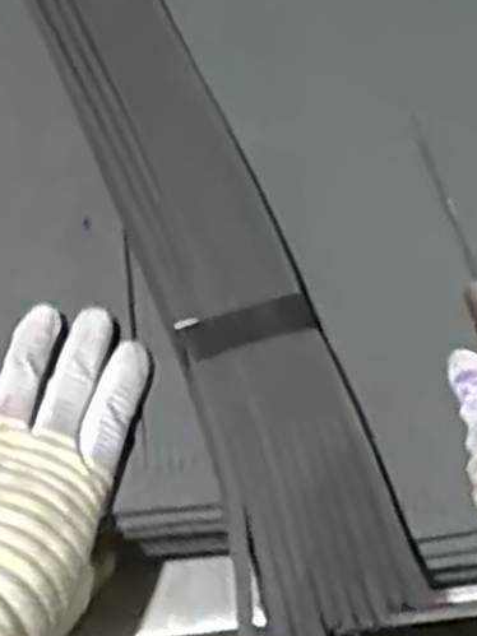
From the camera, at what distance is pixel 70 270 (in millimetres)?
498

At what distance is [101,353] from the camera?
0.46 metres

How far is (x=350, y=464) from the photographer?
0.43 m

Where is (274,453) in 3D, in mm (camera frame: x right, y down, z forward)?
(15, 56, 432)

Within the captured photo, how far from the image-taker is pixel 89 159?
509 mm

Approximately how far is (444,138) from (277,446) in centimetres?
45.1

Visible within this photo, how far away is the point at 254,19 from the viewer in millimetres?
787

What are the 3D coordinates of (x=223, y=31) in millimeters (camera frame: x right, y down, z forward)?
(-12, -233, 784)

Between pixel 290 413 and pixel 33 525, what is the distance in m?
0.12

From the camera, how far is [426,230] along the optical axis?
2.678ft

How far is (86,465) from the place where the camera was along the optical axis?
42.9 cm

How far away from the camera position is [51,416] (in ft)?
1.43

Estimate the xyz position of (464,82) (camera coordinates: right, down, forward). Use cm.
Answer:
(18.3, -19.1, 79.8)

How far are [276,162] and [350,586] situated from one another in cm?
47.1

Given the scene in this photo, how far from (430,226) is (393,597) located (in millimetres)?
456

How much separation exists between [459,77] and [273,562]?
51.1 cm

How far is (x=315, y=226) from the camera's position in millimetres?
828
